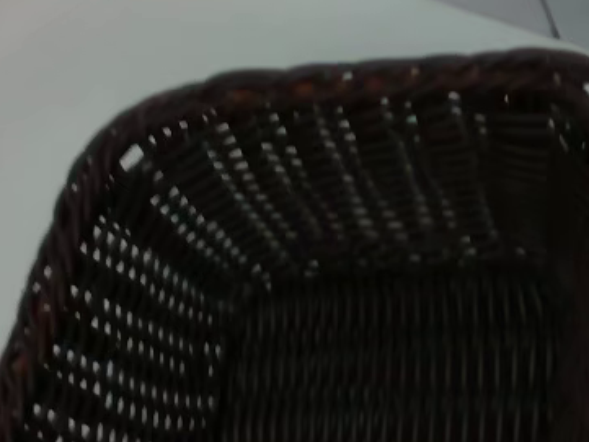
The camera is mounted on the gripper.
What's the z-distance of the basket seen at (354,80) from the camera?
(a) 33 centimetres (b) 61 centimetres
a
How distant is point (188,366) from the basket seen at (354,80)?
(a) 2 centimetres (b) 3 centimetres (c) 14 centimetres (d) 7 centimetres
c
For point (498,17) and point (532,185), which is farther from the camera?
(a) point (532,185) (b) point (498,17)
b
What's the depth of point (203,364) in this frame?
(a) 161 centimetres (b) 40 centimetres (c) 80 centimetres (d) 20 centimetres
b
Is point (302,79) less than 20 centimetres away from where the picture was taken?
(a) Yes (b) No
b
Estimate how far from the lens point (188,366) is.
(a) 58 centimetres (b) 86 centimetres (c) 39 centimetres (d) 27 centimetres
c
